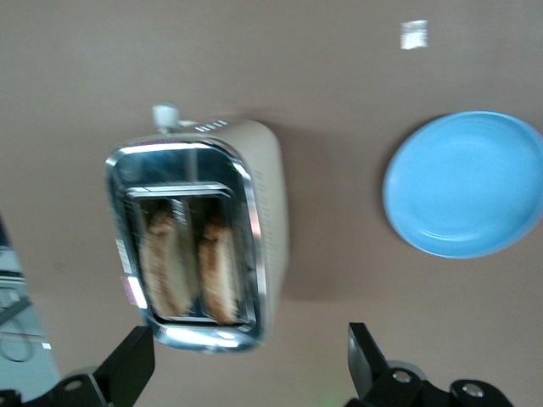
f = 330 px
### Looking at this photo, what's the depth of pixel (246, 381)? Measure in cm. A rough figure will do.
64

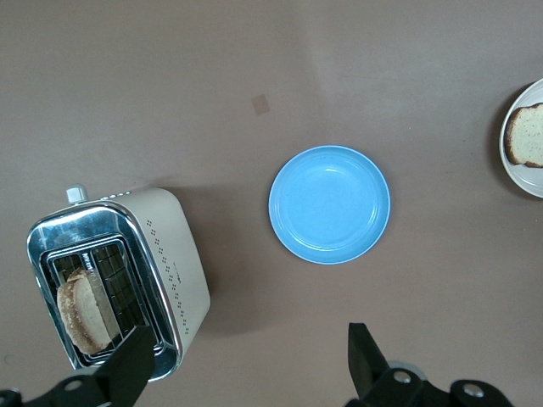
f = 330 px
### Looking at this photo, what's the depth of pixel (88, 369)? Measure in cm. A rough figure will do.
43

